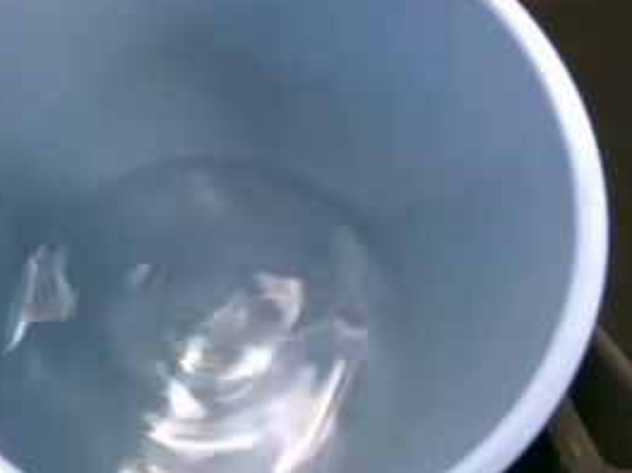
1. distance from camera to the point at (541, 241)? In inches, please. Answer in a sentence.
It's roughly 3.5 inches from the lens.
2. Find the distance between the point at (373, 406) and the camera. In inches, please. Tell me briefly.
Depth: 4.7 inches.
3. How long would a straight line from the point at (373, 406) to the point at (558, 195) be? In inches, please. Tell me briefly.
~1.8 inches
